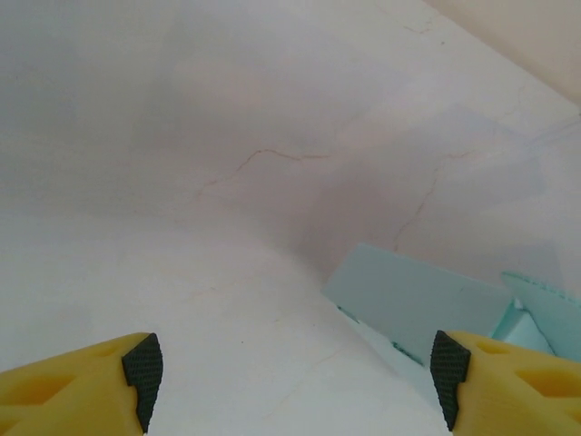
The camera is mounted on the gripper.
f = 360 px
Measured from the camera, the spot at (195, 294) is 229 millimeters away.
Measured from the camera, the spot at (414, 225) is 358 millimeters away.
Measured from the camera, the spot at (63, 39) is 225 millimeters away.
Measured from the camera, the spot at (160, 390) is 206 millimeters away.
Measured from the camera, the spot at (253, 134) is 283 millimeters away.
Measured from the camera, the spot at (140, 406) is 83 millimeters away.
